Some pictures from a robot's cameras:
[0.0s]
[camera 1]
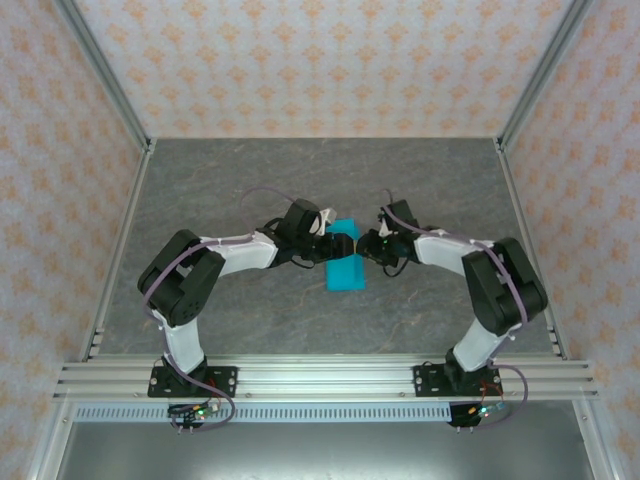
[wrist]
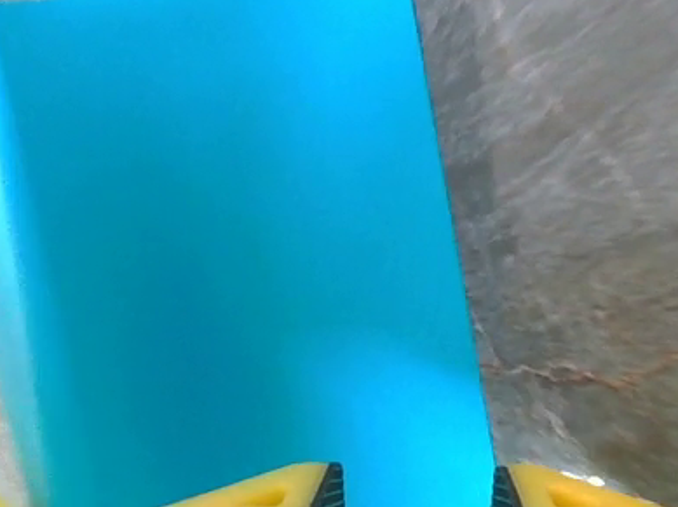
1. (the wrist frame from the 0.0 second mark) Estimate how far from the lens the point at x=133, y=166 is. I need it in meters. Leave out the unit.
0.144
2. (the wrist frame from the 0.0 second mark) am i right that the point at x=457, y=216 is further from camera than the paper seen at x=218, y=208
No
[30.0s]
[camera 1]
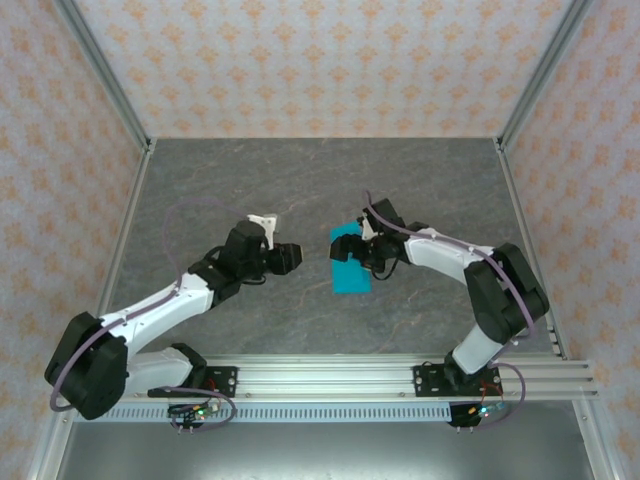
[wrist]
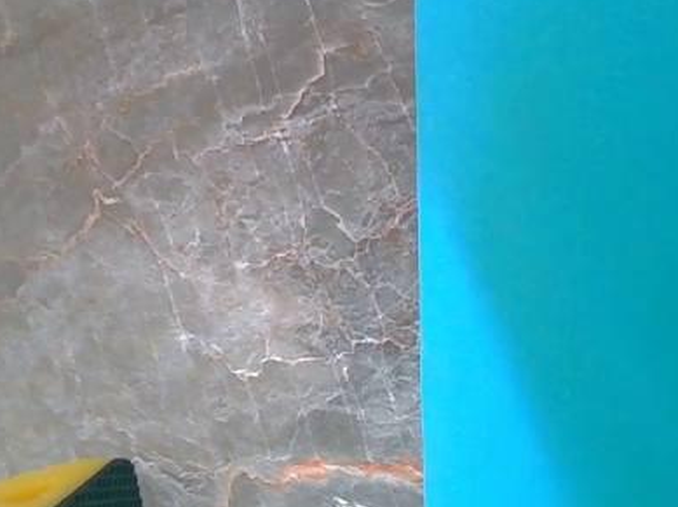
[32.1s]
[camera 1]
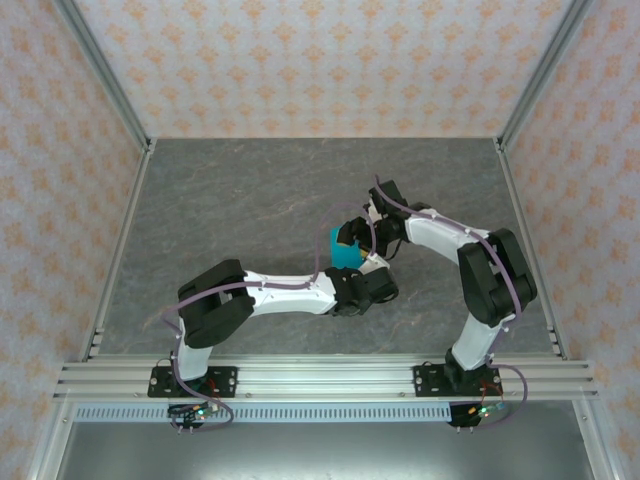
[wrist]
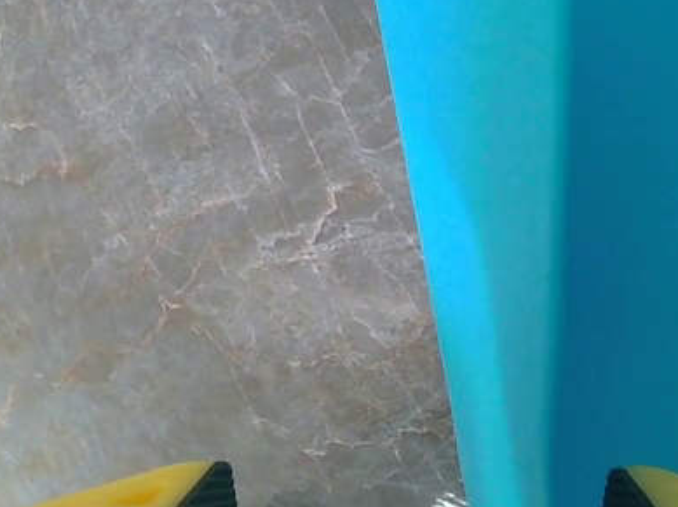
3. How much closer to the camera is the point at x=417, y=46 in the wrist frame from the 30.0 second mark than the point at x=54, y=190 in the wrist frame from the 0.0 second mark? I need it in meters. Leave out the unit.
0.033
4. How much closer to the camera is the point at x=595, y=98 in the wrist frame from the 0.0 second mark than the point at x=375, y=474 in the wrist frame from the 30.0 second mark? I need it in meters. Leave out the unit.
0.082
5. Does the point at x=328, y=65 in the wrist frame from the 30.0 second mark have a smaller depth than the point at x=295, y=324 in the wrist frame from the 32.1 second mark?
Yes
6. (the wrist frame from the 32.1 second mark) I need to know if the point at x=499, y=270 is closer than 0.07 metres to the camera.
No
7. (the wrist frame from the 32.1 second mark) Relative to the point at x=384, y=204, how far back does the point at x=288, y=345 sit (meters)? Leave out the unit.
0.048
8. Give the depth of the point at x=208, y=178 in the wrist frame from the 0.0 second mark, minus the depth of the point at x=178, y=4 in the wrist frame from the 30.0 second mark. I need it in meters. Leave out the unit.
-0.045
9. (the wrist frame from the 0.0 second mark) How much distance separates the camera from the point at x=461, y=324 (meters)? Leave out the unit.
0.104
